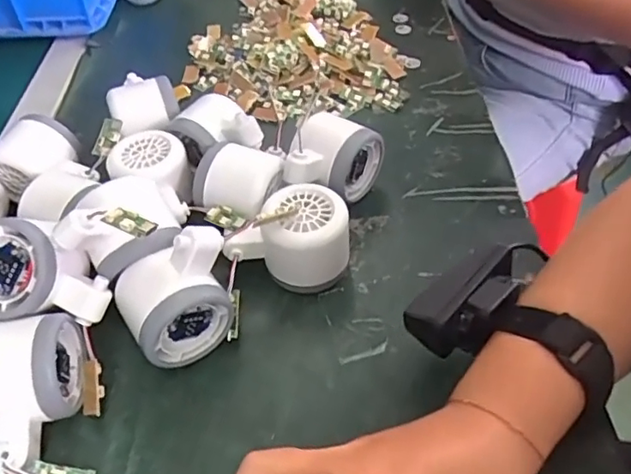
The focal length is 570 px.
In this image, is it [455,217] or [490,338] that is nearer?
[490,338]

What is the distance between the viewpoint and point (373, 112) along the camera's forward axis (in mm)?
523

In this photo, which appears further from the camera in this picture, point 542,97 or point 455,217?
point 542,97

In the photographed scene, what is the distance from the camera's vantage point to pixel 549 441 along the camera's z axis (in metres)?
0.27

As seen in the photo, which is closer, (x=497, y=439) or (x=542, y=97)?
(x=497, y=439)

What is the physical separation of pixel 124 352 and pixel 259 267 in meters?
0.10

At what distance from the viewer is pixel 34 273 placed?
0.32m

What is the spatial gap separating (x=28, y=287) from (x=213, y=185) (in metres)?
0.13

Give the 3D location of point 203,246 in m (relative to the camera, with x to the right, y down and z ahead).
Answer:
(-0.065, 0.005, 0.325)

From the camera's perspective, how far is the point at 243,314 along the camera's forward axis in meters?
0.37

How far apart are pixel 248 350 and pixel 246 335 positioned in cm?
1.0

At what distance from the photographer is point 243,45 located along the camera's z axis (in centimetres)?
58.2

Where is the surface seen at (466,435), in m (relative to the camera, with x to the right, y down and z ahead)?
(0.068, 0.089, 0.261)

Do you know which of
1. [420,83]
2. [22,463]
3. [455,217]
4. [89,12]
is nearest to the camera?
[22,463]

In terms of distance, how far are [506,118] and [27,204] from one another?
0.58 meters

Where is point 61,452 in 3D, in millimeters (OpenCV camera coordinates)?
(-144, 122, 320)

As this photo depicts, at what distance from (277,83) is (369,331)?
284 mm

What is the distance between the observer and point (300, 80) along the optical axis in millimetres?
543

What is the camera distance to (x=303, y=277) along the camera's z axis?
376 millimetres

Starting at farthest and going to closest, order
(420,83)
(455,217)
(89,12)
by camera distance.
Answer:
(89,12)
(420,83)
(455,217)

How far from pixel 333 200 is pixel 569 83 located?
51.1 cm

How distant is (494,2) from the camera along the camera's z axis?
72.0 centimetres

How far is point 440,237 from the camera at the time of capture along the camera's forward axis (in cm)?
42.3
